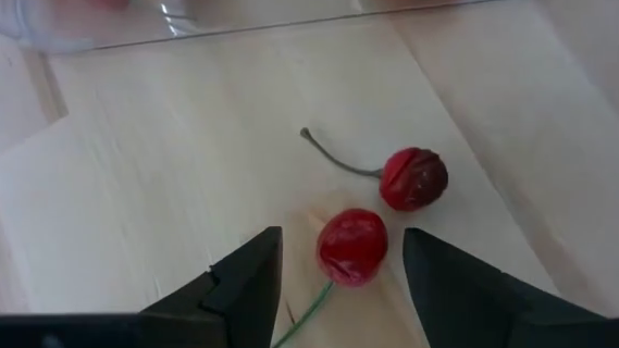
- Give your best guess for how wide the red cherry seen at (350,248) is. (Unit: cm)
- 2.0 cm
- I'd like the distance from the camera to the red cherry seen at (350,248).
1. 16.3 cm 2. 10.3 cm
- 2
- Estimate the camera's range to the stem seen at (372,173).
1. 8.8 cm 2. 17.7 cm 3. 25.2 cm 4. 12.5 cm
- 4
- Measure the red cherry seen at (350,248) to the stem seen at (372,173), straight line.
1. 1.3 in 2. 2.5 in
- 1
